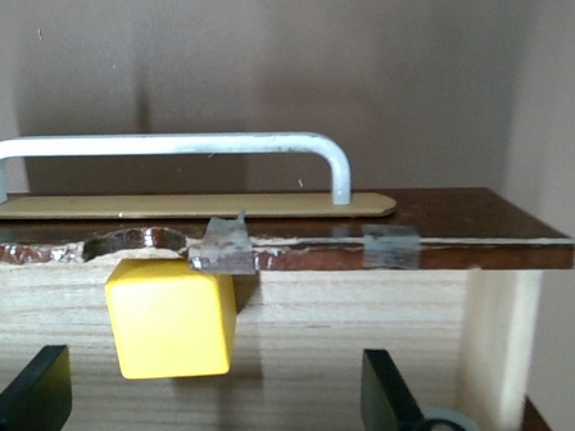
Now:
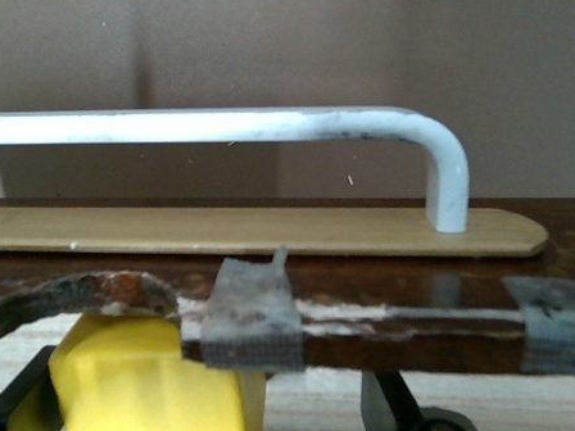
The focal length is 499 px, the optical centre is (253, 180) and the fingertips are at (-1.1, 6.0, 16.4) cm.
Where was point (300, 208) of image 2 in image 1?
[256, 194]
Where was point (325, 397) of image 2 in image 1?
[276, 324]
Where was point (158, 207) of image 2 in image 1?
[167, 194]
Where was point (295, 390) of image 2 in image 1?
[256, 320]
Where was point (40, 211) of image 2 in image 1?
[92, 197]
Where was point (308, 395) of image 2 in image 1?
[265, 324]
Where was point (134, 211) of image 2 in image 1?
[152, 196]
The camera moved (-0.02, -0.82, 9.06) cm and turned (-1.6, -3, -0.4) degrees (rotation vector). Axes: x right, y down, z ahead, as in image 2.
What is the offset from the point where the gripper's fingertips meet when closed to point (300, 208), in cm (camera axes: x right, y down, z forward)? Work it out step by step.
In image 1: (256, 194)
Lens distortion: small
Without the rotation = (256, 194) rotated by (1.6, 3, 0.4) degrees = (282, 180)
Disparity in y = 180 - 208 = -28 px
Pixels from centre = 180 - 180 = 0 px
Depth = (focal length × move down - pixels from centre × move ahead) / disparity = (499 × (-0.82) - 0 × 9.06) / (-28) = (-409.18 - 0) / (-28) = -409.18 / (-28) = 14.6 cm
Right of the camera = (x - centre x) × depth / focal length = (300 - 253) × 14.6 / 499 = 1.4 cm
Down from the camera = (y - centre y) × depth / focal length = (208 - 180) × 14.6 / 499 = 0.8 cm
From the fingertips = (right, down, depth) - fingertips = (1.4, 0.8, 14.6) - (-1.1, 6.0, 16.4) = (2.5, -5.2, -1.8) cm
Between the fingers? no
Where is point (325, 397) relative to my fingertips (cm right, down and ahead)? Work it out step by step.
In image 1: (276, 324)
Lens distortion: small
Without the rotation = (276, 324) rotated by (1.6, 3, 0.4) degrees = (301, 310)
Disparity in y = 310 - 397 = -87 px
Pixels from centre = 310 - 180 = 130 px
Depth = (focal length × move down - pixels from centre × move ahead) / disparity = (499 × (-0.82) - 130 × 9.06) / (-87) = (-409.18 - 1177.8) / (-87) = -1586.98 / (-87) = 18.2 cm
Right of the camera = (x - centre x) × depth / focal length = (325 - 253) × 18.2 / 499 = 2.6 cm
Down from the camera = (y - centre y) × depth / focal length = (397 - 180) × 18.2 / 499 = 7.9 cm
From the fingertips = (right, down, depth) - fingertips = (2.6, 7.9, 18.2) - (-1.1, 6.0, 16.4) = (3.7, 1.9, 1.8) cm
Between the fingers? no
